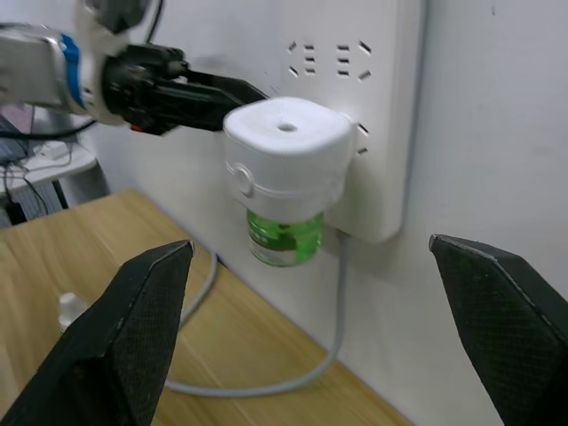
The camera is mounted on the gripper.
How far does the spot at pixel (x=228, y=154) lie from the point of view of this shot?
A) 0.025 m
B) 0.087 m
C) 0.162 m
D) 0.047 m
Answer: C
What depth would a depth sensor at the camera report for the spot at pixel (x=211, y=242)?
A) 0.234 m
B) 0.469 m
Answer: B
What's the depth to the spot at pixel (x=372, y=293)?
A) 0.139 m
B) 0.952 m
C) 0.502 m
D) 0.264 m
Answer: D
